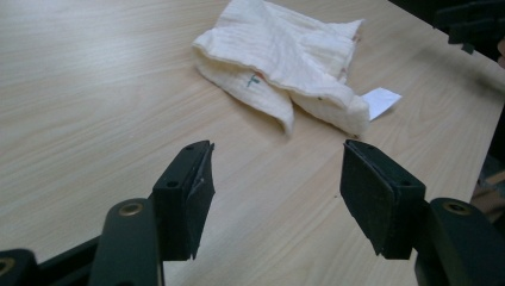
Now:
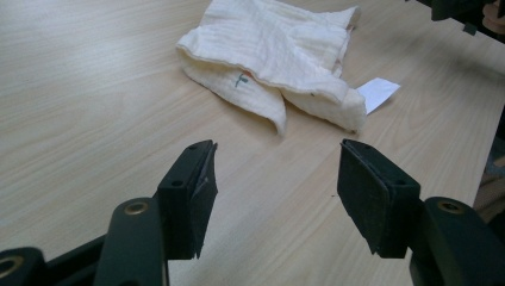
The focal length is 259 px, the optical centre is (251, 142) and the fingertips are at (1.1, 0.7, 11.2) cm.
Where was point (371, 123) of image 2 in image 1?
[373, 129]
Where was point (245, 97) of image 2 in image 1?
[256, 97]
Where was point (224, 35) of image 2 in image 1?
[238, 37]
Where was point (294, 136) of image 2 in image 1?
[300, 137]
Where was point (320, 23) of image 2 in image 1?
[329, 32]
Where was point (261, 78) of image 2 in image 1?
[272, 79]
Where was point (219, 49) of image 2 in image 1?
[233, 50]
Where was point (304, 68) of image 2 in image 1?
[312, 74]
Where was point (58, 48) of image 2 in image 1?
[73, 40]
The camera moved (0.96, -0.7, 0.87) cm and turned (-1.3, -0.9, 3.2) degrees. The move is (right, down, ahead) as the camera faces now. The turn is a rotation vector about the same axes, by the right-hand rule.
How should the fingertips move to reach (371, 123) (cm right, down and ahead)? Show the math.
In image 1: (373, 129)
Lens distortion: small
Corrected for the turn = (373, 129) rotated by (1.3, 0.9, -3.2) degrees = (377, 116)
Parallax in y = 116 - 123 = -7 px, too small to triangulate
Estimated depth ≈ 23.8 cm
Right of the camera ≈ 11.2 cm
Down from the camera ≈ -1.8 cm
From the fingertips = (right, down, depth) - fingertips = (11.2, -1.8, 23.8) - (1.1, 0.7, 11.2) = (10.1, -2.5, 12.6) cm
Between the fingers? no
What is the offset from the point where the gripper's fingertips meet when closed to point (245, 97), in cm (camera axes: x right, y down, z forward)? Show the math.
In image 1: (256, 97)
Lens distortion: small
Corrected for the turn = (256, 97) rotated by (1.3, 0.9, -3.2) degrees = (257, 91)
Parallax in x = 257 - 245 = 12 px
Pixels from centre = 257 - 251 = 6 px
Depth = (focal length * move right - pixels from centre * move ahead) / parallax = (259 * 0.96 - 6 * 0.87) / 12 = (248.64 - 5.22) / 12 = 243.42 / 12 = 20.3 cm
Right of the camera = (x - centre x) * depth / focal length = (245 - 251) * 20.3 / 259 = -0.5 cm
Down from the camera = (y - centre y) * depth / focal length = (97 - 142) * 20.3 / 259 = -3.5 cm
From the fingertips = (right, down, depth) - fingertips = (-0.5, -3.5, 20.3) - (1.1, 0.7, 11.2) = (-1.6, -4.2, 9.1) cm
Between the fingers? no
